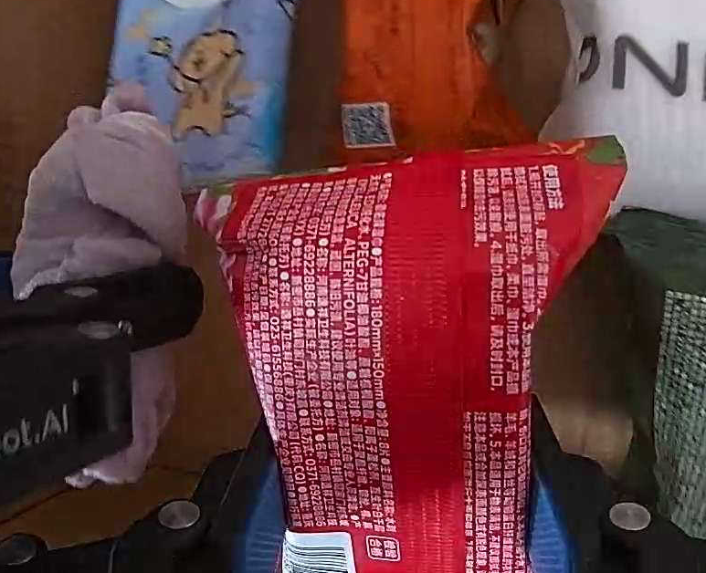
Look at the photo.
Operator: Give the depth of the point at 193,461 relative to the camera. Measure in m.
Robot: 0.238m
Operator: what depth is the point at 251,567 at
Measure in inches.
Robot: 3.0in
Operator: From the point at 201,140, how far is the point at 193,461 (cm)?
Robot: 14.0cm
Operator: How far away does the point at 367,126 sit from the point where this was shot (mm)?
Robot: 163mm
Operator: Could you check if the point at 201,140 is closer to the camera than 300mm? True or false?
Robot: true
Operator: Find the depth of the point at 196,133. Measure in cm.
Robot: 18.6cm
